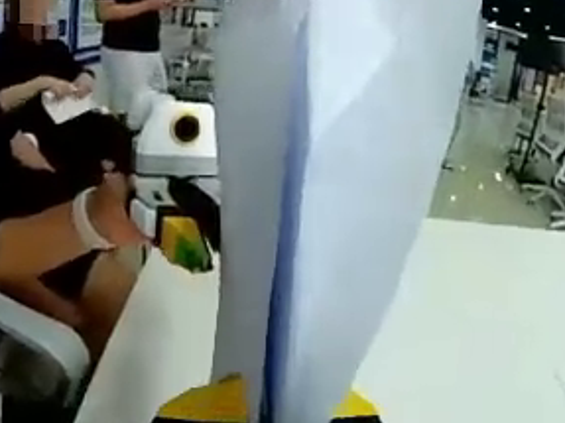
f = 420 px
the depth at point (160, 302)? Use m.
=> That's 0.559 m.
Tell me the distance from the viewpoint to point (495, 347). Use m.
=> Roughly 0.510 m from the viewpoint.
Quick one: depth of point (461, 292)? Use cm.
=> 66.6 cm from the camera.
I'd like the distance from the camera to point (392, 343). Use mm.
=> I'd say 520 mm.
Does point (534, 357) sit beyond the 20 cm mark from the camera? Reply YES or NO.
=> YES.
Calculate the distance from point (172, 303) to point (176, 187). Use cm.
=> Somewhere around 27.5 cm.
